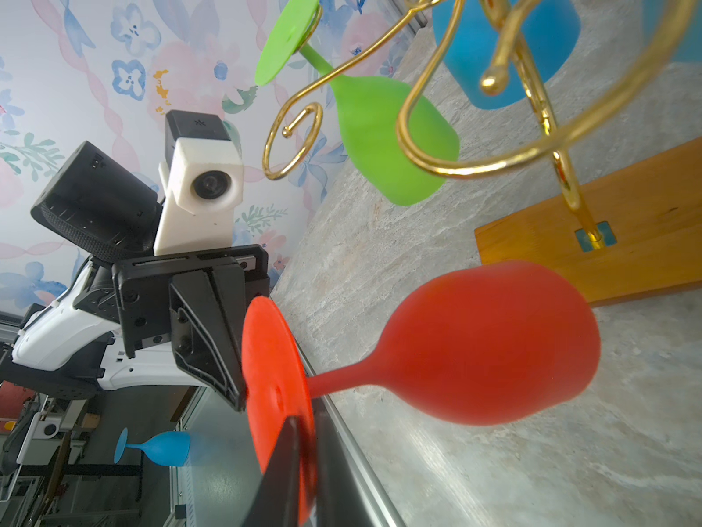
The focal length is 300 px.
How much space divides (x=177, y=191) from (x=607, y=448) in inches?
15.37

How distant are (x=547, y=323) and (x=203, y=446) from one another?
0.840 m

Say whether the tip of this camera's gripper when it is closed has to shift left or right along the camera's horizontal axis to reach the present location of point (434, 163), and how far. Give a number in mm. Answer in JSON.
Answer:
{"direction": "right", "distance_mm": 36}

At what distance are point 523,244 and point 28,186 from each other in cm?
79.4

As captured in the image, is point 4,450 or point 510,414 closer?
point 510,414

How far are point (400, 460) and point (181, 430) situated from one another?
0.749 meters

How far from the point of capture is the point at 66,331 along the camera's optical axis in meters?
0.288

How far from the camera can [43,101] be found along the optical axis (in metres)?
0.424

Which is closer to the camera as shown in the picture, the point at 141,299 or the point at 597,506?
the point at 141,299

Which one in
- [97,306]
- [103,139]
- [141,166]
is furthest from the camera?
[141,166]

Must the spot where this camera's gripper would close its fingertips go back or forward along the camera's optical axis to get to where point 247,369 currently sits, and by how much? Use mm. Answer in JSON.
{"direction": "forward", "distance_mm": 38}

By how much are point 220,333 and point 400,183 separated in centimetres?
19.1

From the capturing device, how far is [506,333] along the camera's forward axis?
146 mm

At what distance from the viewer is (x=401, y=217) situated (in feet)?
1.808

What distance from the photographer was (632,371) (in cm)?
30.1

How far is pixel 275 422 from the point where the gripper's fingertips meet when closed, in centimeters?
2.1

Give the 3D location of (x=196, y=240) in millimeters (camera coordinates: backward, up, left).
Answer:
(-179, 14, 101)

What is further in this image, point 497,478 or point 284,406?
point 497,478

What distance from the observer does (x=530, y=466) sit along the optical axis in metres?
0.319

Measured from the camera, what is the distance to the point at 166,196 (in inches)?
5.86

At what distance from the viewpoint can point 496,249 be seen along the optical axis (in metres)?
0.396

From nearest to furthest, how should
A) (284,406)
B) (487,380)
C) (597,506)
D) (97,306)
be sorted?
(284,406), (487,380), (97,306), (597,506)

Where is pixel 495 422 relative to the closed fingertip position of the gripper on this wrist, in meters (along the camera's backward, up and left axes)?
(-0.061, -0.021, -0.083)

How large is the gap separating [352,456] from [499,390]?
1.220 ft

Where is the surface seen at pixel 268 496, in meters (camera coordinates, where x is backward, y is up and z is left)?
(-0.063, -0.048, 0.019)

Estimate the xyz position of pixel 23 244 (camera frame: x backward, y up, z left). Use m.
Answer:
(-0.482, 0.035, 0.634)

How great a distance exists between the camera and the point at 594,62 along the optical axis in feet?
1.392
